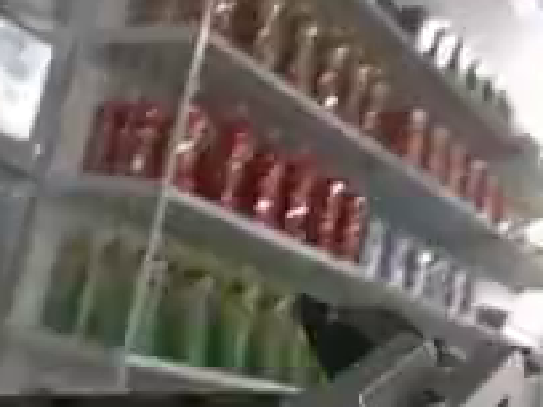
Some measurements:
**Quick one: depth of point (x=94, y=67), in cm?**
186.3

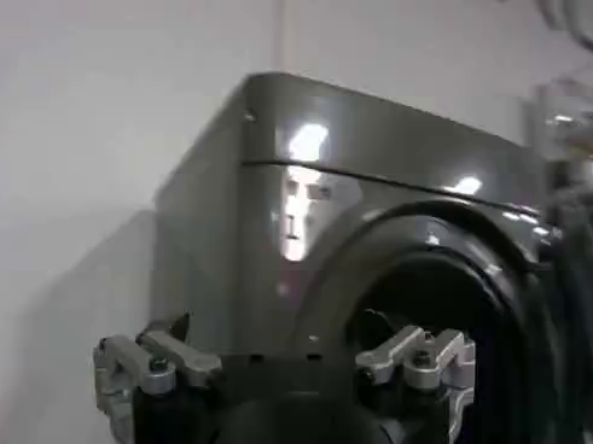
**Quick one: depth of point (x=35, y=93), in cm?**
114.0

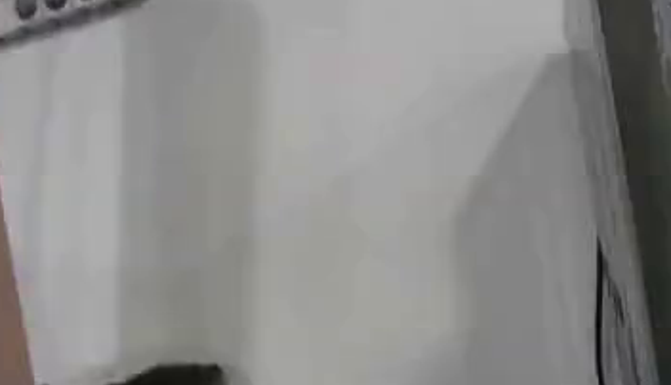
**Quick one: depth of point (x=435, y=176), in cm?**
144.2

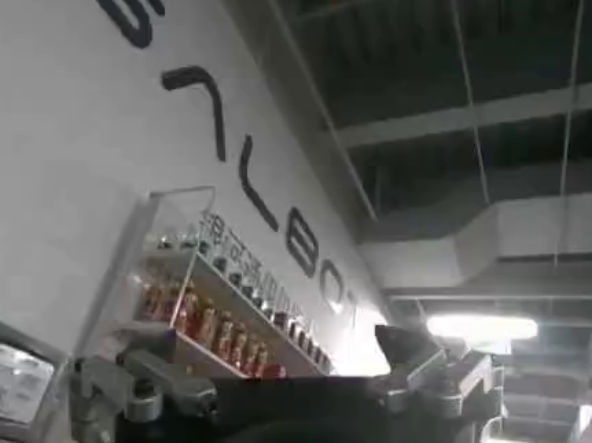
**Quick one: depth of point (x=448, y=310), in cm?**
654.4

